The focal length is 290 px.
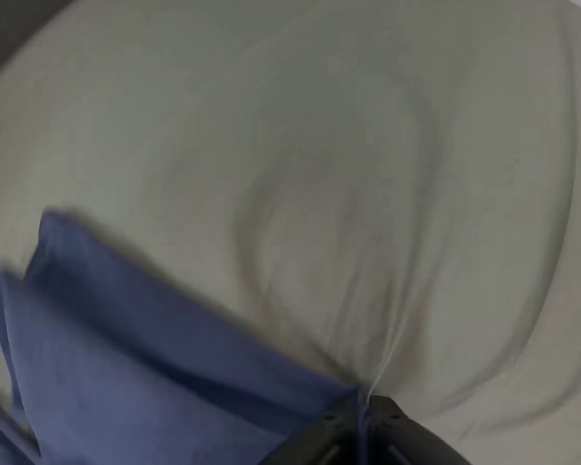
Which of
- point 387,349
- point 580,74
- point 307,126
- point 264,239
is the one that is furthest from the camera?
point 580,74

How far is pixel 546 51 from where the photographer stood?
169 millimetres

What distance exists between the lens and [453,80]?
14.6 centimetres

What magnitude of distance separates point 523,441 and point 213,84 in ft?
0.773

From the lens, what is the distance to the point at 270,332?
10.1cm

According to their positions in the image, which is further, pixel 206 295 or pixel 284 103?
pixel 284 103

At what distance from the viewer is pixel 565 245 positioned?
0.097 m

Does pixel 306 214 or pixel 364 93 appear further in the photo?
pixel 364 93

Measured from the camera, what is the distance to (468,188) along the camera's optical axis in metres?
0.114

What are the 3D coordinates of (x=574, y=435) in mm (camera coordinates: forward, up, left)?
(62, -85, -118)

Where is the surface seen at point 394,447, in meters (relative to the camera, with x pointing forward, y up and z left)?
(0.060, -0.057, -0.025)

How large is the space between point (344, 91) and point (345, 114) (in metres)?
0.018

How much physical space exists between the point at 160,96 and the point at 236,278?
0.133 meters

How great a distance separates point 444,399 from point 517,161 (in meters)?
0.123

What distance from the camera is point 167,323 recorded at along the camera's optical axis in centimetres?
13.0

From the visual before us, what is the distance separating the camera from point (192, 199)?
12.8 centimetres

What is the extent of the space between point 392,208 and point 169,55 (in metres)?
0.198

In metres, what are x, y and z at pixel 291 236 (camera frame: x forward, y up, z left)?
(0.114, -0.001, 0.000)

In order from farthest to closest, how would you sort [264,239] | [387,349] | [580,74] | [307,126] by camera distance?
[580,74] → [307,126] → [264,239] → [387,349]

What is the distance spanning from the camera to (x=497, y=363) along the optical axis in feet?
0.273

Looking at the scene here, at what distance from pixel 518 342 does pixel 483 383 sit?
0.023 metres

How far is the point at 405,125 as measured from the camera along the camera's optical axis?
0.434 feet

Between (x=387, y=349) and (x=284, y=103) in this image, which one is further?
(x=284, y=103)
